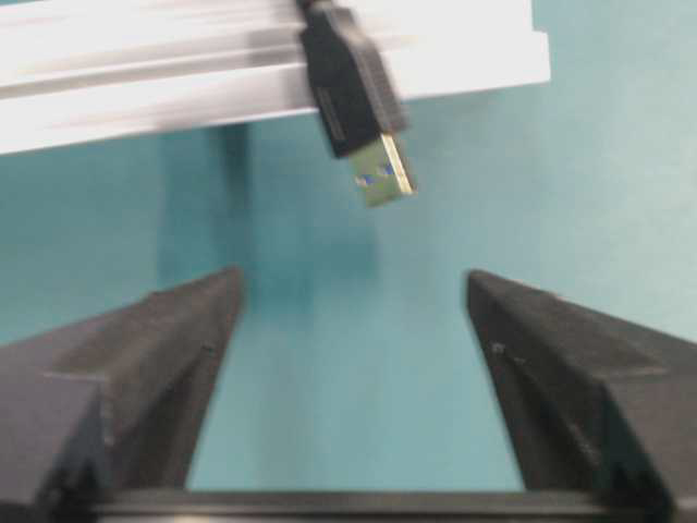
**Question:** I'm wondering how far pixel column 401, row 167 is from pixel column 631, row 75. Measure in cm.
**Answer:** 8.8

**Question:** For this image, is the camera closer to pixel column 508, row 343 or not, when compared with pixel column 631, row 75?
**Answer:** yes

**Question:** What's the camera's distance to pixel column 401, row 167 in cm?
**Answer:** 13.3

**Question:** Camera-to-pixel column 532, row 481 range in cm?
**Answer:** 12.4

**Question:** Quick one: depth of pixel column 464, row 398 in cm?
**Answer:** 19.8

**Question:** Range to pixel column 300, row 283 in cm?
**Answer:** 18.6

